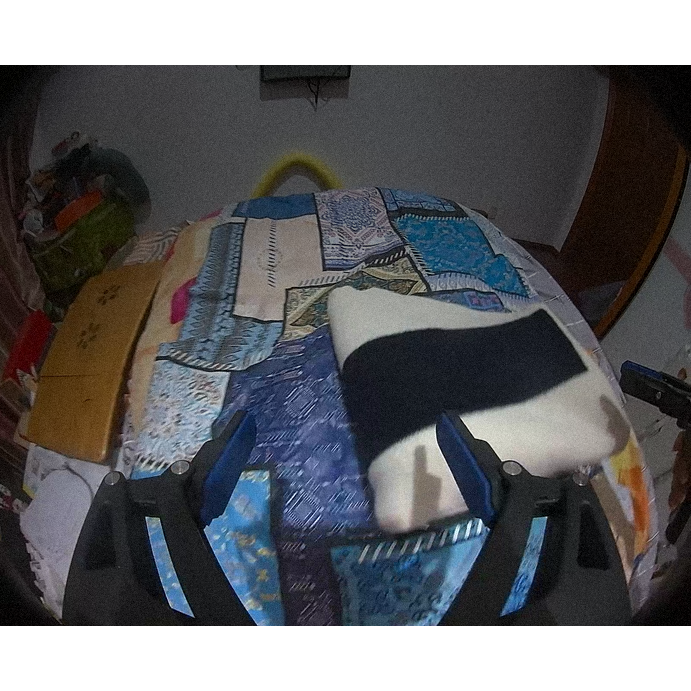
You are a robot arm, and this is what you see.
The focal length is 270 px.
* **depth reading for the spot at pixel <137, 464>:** 20.7 cm.
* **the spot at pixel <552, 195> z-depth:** 132.3 cm.
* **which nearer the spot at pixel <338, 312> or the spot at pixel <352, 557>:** The spot at pixel <352, 557>.
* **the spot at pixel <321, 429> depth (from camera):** 23.8 cm.
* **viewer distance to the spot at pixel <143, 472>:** 20.6 cm.
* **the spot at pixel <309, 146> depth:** 104.5 cm.
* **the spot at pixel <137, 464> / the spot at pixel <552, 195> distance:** 247.3 cm.
